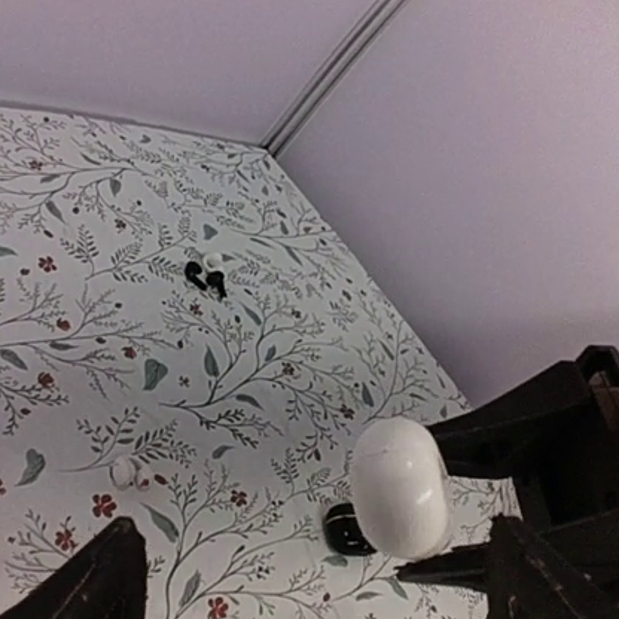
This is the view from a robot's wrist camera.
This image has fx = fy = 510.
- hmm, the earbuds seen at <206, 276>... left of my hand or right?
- left
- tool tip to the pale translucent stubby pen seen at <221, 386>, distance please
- pale translucent stubby pen not found
